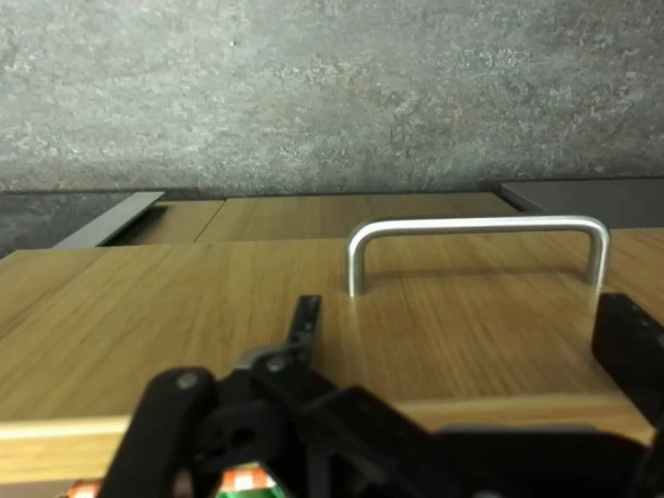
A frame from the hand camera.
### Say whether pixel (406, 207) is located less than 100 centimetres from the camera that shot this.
yes

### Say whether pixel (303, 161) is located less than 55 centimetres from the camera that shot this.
no

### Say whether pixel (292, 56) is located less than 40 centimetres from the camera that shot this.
no

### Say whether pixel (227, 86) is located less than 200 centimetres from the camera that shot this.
yes

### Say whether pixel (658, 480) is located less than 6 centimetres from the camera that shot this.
no

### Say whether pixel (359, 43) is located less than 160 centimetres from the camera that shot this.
yes

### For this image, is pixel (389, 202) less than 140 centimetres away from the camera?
yes

